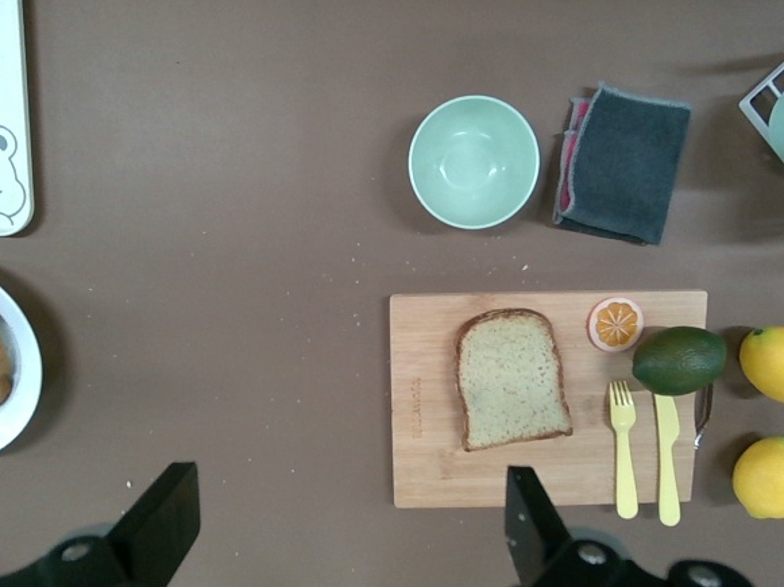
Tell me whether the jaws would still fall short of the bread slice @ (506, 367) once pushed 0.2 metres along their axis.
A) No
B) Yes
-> B
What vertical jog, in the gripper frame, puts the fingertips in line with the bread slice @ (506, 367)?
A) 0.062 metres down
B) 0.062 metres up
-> A
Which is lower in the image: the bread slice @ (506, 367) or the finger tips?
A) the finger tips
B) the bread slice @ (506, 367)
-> A
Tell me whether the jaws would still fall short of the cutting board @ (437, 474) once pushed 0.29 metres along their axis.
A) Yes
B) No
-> A
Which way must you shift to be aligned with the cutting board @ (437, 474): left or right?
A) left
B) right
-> B
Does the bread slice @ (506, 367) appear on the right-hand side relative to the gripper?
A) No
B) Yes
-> B
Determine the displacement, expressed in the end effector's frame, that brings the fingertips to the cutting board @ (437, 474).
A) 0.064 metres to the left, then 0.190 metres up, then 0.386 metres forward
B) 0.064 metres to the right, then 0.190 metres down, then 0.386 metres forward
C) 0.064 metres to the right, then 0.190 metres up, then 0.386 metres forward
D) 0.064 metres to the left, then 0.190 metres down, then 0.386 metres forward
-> B
